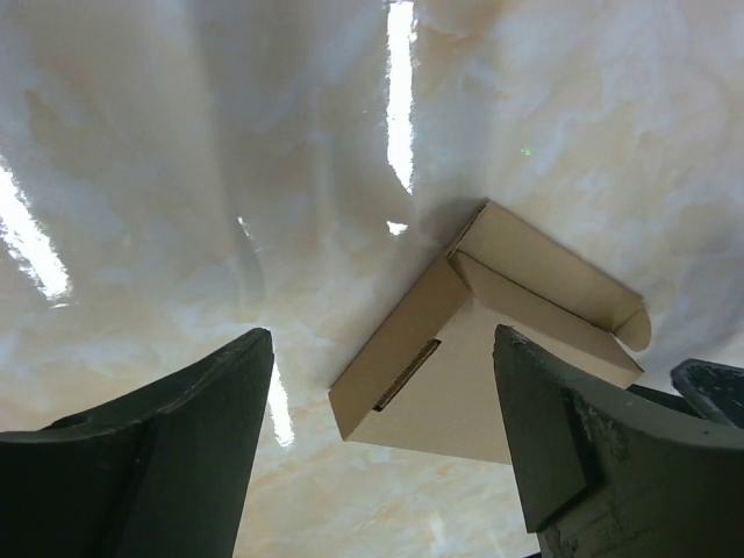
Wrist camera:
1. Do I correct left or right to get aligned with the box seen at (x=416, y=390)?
right
